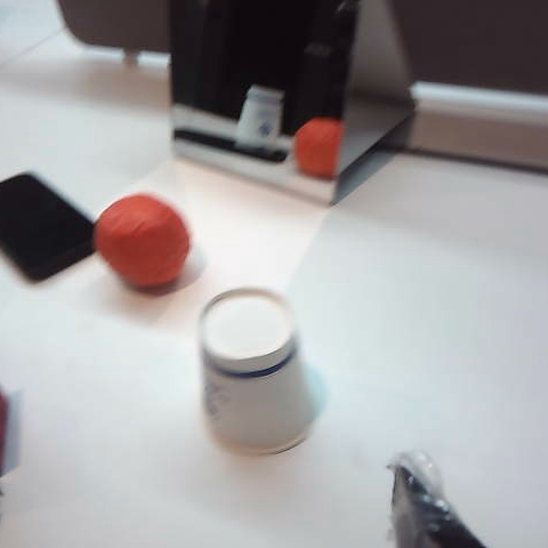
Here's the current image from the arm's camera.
left or right for the black phone located at column 32, row 223
a: left
b: right
a: left
How far does the hand need to go straight ahead to be even with the black phone located at column 32, row 223?
a: 37.3 cm
b: 26.5 cm
c: 52.5 cm
a: 37.3 cm
